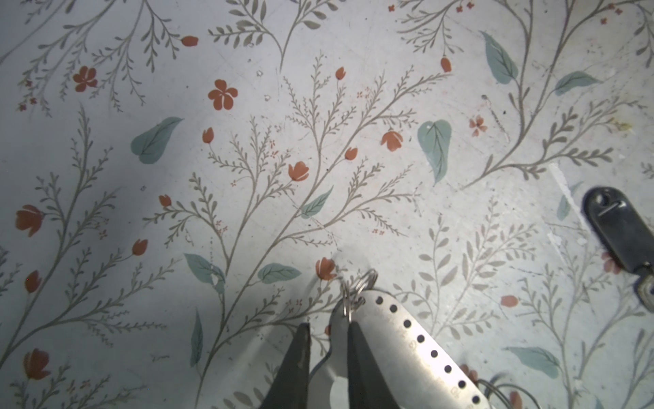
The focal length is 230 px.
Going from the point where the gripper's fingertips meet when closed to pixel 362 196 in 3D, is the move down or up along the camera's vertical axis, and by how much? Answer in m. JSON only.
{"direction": "up", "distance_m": 0.055}

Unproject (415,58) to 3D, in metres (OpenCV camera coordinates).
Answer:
(0.051, -0.080, 0.134)

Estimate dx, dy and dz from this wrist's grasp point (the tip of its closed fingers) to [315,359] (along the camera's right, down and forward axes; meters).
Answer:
(-0.006, 0.028, 0.031)

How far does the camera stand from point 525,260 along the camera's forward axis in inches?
5.02

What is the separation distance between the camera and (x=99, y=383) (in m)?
0.125

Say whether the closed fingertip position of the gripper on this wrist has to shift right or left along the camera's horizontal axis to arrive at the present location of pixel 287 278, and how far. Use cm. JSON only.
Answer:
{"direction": "left", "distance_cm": 2.1}

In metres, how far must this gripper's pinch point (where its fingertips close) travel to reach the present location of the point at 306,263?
0.041

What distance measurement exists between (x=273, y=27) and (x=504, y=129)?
0.476 feet

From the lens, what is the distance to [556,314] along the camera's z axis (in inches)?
4.95

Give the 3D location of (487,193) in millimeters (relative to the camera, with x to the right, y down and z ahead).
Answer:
(91, -6, 129)

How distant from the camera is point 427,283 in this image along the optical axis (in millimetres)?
127

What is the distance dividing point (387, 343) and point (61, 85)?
23.2 cm

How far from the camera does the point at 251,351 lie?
4.95 inches

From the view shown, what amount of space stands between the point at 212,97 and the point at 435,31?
0.135 metres

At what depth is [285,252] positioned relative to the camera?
0.421 feet

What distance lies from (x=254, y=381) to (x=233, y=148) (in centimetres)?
12.1

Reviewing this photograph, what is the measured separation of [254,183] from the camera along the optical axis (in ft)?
0.427

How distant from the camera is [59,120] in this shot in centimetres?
13.2

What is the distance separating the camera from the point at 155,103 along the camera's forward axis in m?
0.133

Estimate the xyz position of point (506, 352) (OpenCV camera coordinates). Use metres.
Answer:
(0.098, 0.075, 0.125)

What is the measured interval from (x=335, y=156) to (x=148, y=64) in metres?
0.120

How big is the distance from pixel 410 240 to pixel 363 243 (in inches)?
1.04
